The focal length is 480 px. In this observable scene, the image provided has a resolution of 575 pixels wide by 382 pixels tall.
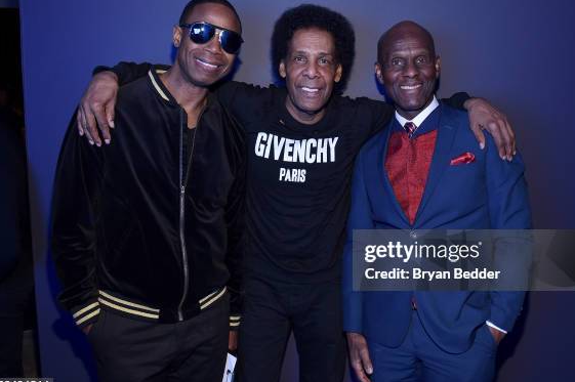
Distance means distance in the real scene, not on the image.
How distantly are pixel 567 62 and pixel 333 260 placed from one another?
2039mm

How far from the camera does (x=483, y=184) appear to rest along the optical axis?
2.37m

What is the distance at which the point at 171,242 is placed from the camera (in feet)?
7.54

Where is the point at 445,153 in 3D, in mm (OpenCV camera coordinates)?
(769, -185, 2350)

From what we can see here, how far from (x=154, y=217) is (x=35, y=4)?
1741mm

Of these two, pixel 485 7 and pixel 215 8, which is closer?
pixel 215 8

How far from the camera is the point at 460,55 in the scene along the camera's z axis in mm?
3105

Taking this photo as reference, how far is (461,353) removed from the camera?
2300mm

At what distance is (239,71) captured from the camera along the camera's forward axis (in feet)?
10.2

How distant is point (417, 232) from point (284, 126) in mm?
921

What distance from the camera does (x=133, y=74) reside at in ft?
7.97

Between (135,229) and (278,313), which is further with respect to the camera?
(278,313)

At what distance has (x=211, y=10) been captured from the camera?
230 cm

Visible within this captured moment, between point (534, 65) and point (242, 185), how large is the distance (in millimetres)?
2072

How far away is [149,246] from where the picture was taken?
229 centimetres

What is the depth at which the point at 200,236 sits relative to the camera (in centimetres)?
237

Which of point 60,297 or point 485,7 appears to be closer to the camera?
point 60,297

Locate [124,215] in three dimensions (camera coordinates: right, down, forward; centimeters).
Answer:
(-76, 11, 227)

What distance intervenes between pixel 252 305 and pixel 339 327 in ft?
1.66

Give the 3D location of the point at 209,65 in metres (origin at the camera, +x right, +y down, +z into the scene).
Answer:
(-0.36, -0.59, 2.27)

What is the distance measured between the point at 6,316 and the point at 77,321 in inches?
44.7
